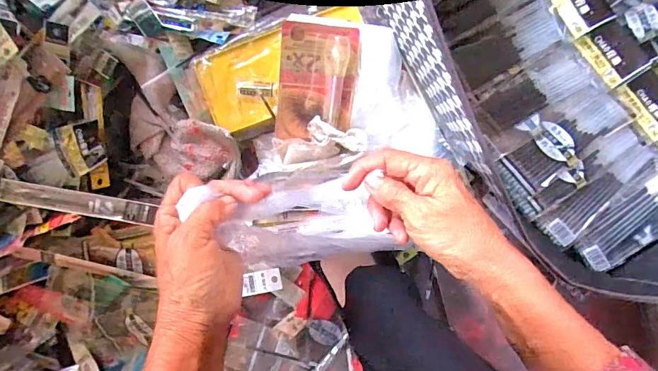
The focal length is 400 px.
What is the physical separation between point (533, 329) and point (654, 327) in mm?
325

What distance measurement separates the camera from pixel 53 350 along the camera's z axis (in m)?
0.506

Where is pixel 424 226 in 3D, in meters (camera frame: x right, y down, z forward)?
(0.064, 0.027, 0.265)

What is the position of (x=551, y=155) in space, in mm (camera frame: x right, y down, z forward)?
(228, -31, 406)

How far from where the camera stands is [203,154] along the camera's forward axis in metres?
0.480

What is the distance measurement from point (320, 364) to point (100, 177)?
0.361m

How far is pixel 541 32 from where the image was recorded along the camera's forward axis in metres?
0.408

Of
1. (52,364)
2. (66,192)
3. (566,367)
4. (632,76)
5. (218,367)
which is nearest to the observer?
(566,367)

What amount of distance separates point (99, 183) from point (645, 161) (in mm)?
609

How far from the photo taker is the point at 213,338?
0.272m

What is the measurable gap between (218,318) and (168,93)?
1.048ft

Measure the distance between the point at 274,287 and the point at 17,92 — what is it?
1.230ft

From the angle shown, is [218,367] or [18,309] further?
[18,309]

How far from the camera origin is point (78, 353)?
0.506 metres

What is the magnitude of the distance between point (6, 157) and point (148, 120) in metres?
0.163

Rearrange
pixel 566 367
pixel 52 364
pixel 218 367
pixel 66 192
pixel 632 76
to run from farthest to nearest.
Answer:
pixel 52 364 → pixel 66 192 → pixel 632 76 → pixel 218 367 → pixel 566 367

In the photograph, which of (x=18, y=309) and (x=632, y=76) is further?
(x=18, y=309)

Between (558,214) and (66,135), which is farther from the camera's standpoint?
(66,135)

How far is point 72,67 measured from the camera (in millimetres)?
479

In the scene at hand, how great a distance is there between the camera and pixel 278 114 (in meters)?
0.464

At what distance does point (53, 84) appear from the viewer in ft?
1.482

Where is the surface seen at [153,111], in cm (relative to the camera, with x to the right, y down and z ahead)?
(-22.0, -9.3, 49.5)

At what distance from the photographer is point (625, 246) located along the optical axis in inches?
16.46
